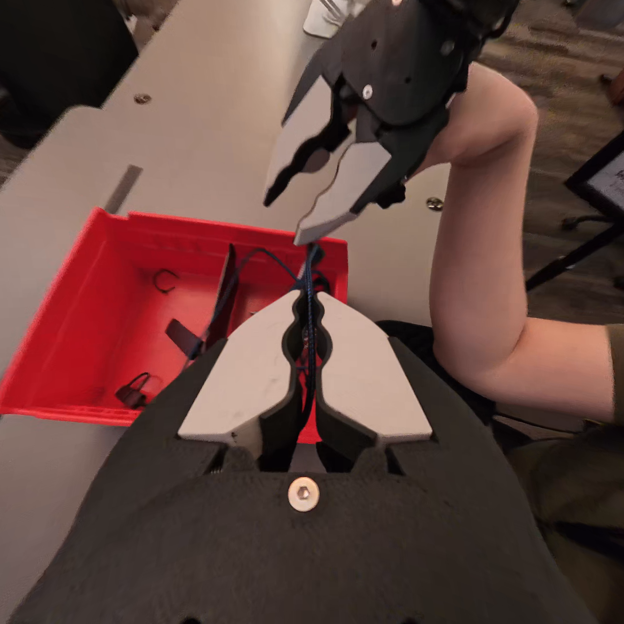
point <249, 365> camera distance:
8.4cm.
measured depth of point <491, 294>:
25.5cm.
measured depth of point <519, 253>:
24.2cm.
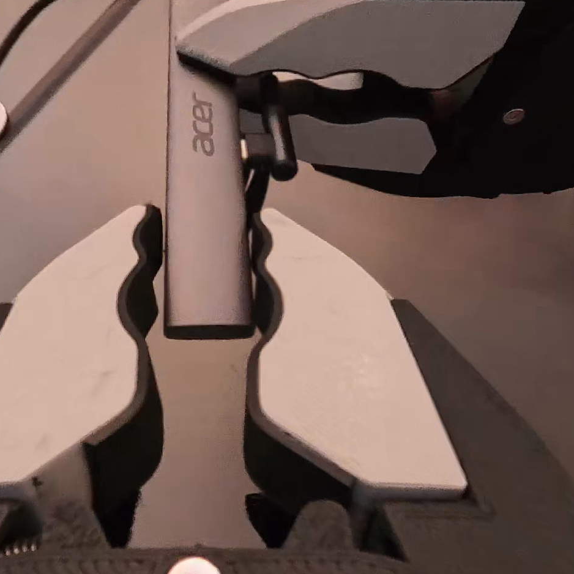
point <41, 11> camera distance:
41.1cm.
measured depth of point <403, 294>:
33.4cm.
measured depth of point <368, 469>:
7.0cm.
